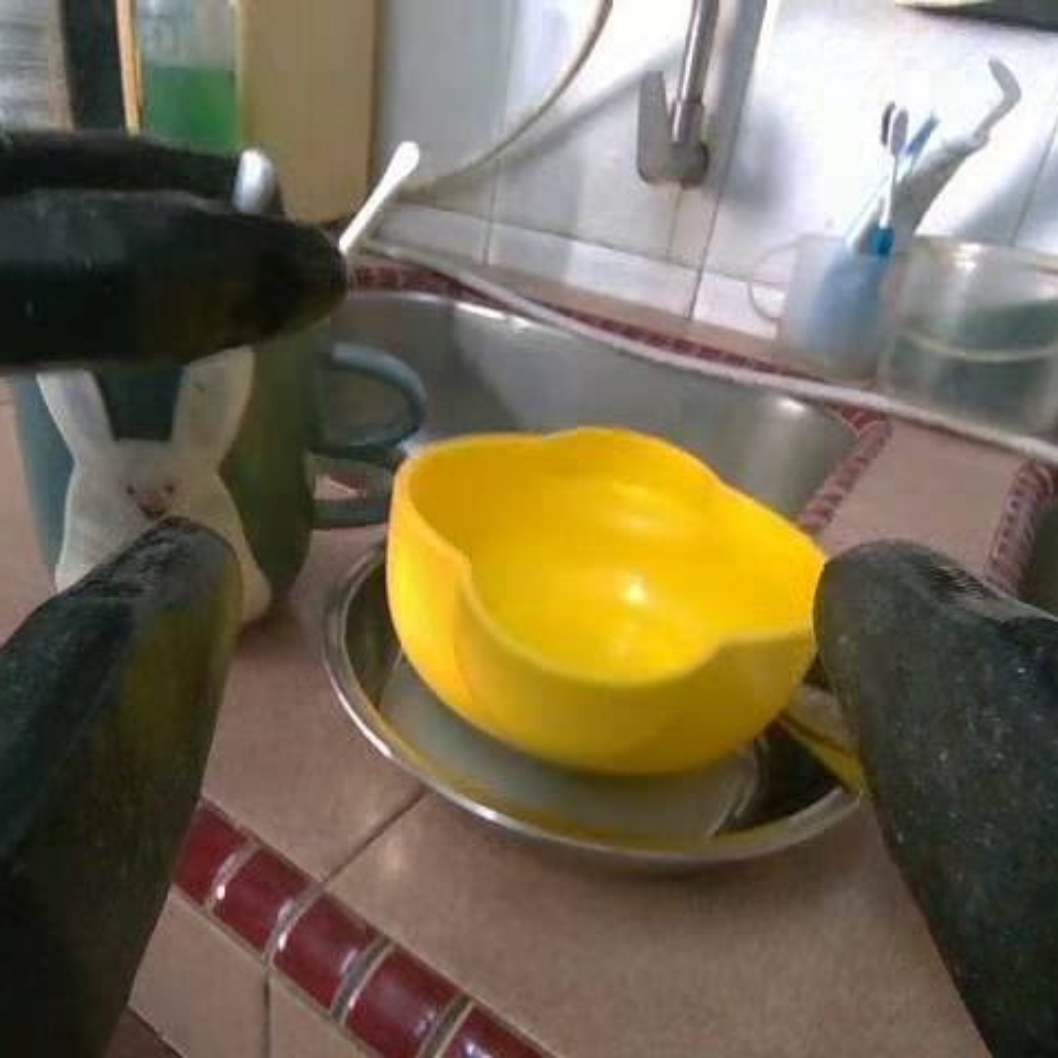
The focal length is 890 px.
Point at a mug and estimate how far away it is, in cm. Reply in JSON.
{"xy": [214, 441], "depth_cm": 21.8}
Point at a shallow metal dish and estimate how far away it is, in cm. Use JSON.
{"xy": [748, 805], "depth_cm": 19.9}
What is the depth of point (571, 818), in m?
0.19
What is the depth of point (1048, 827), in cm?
6.2
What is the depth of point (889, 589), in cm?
8.6
